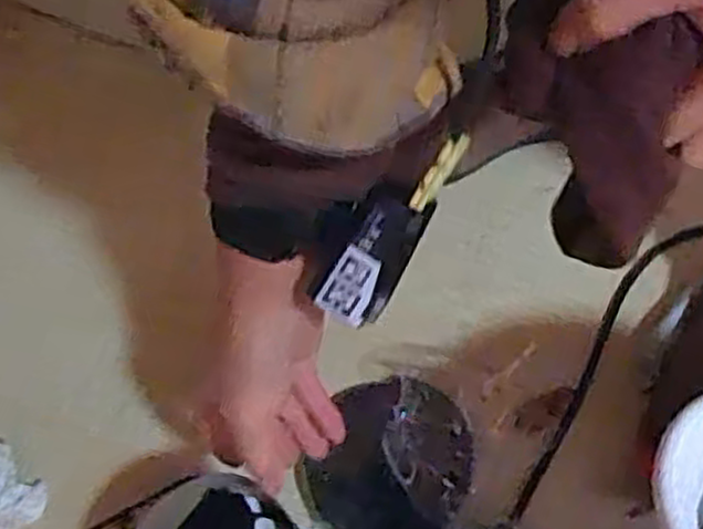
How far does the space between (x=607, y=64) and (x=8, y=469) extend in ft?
1.555

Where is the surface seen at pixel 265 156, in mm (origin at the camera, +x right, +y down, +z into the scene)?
(-38, -49, 385)

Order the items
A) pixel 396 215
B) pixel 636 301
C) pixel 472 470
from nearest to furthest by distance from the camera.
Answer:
pixel 396 215
pixel 472 470
pixel 636 301

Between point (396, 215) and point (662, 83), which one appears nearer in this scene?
point (662, 83)

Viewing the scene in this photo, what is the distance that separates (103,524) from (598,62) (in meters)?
0.448

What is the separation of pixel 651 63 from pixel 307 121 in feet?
0.420

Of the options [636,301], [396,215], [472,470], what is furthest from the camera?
[636,301]

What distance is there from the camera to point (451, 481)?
54.6 centimetres

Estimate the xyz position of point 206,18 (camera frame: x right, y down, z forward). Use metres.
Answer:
(-0.050, -0.086, 0.297)

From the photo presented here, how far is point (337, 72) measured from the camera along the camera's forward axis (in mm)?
295

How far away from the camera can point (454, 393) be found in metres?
0.603

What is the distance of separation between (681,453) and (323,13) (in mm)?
223

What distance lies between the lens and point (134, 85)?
795 millimetres

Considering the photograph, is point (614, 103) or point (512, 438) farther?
point (512, 438)

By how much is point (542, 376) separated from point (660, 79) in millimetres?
346

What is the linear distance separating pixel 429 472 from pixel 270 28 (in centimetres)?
34.8

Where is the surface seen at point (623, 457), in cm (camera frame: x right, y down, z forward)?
(19.3, 13.6, 56.8)

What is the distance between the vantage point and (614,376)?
60.1cm

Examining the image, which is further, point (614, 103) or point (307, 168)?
point (307, 168)

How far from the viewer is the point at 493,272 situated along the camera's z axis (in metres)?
0.649

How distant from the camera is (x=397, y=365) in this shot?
0.614 m

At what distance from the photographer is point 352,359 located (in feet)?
2.025

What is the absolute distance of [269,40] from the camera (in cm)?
28.9
